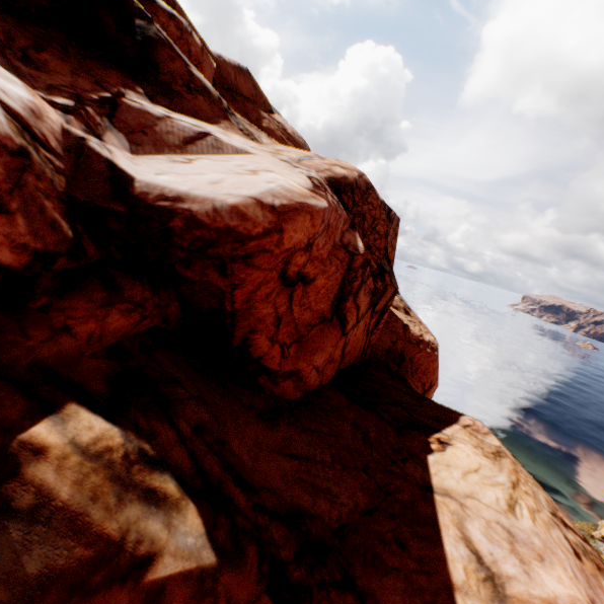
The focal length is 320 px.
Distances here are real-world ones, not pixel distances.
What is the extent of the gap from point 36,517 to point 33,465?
605 mm

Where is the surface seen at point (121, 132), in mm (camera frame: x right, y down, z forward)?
(-4841, -4552, 8921)

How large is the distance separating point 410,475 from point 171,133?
38.6 feet

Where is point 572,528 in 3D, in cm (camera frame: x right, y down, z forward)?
(733, 614, 849)

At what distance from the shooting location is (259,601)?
4.91 meters

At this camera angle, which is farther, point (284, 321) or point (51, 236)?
point (284, 321)

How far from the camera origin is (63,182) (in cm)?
648

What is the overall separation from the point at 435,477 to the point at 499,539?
1.71 meters

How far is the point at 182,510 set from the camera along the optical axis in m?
4.87

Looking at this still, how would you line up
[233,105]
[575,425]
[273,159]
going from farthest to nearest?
[575,425] > [233,105] > [273,159]

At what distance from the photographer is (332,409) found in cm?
972

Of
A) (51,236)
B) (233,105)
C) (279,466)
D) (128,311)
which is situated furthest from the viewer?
(233,105)

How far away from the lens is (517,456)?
131 feet

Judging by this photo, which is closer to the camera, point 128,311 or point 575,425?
point 128,311

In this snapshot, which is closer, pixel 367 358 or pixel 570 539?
pixel 570 539

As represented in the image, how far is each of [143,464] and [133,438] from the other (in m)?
0.50

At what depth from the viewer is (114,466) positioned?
4.68m

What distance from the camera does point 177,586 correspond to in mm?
4279

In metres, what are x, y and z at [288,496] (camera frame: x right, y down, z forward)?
(-0.27, 3.89, 6.43)

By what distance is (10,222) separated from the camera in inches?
205

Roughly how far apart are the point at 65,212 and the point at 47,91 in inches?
142

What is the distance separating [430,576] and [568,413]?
70907 millimetres

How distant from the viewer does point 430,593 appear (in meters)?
5.89
